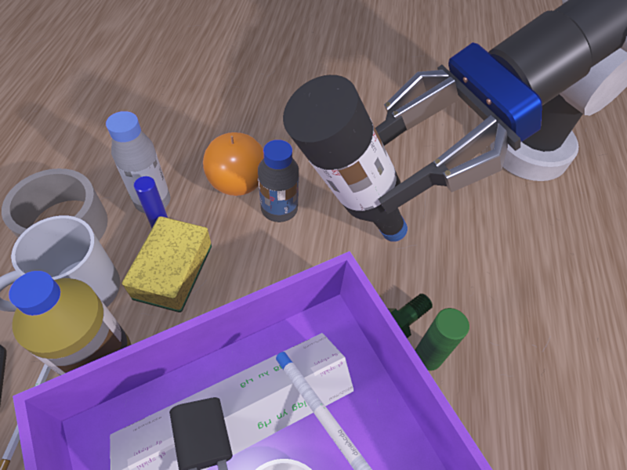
**When you look at this picture and think about how far things are from the camera, which would you say is nearer, the plug located at 201,435 or the bottle located at 278,182?**
The closer one is the plug.

**Which is nearer to us in this shot, the spot at 273,28 or the spot at 546,167?**
The spot at 546,167 is nearer.

**How far back from the lens is the spot at 495,387?**
Estimated at 17.9 in.

**Please report the distance between the lens and the spot at 609,23.**
Roughly 15.1 in.

